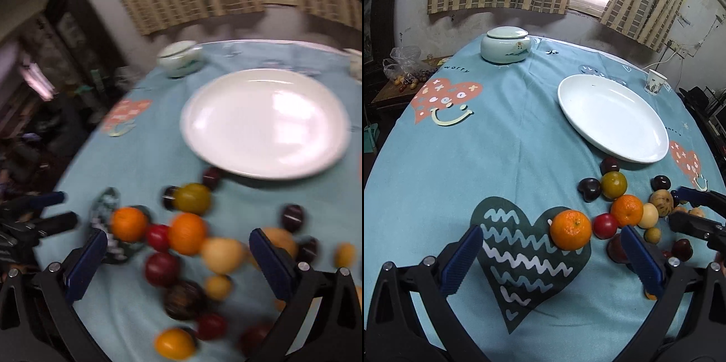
The lidded pale-green jar at x=506, y=48 vs the red fruit at x=604, y=226, which is nearer the lens?
Answer:
the red fruit
quick check: the yellow-green fruit at x=613, y=184 or the empty white plate at x=612, y=117 closer to cam?
Answer:
the yellow-green fruit
what is distance of pixel x=585, y=55 to the camera
Answer in centimetres.
Answer:
about 47.2 cm
I'd like to know the distance between the yellow-green fruit at x=613, y=184 and the empty white plate at x=612, y=117. Answer in centimetres.
Answer:
about 18.5 cm
Is the paper cup at x=656, y=82 less than 20 cm out from the lens?
Answer:
no
Which is nearest the camera out of pixel x=555, y=76 and pixel x=546, y=145?
Answer:
pixel x=546, y=145
Find out if pixel x=507, y=226 is farther than 8 cm from the camera
Answer:
yes
The lidded pale-green jar at x=506, y=48 from the paper cup at x=656, y=82, distance? Answer in centimetres.
Answer:
about 47.8 cm
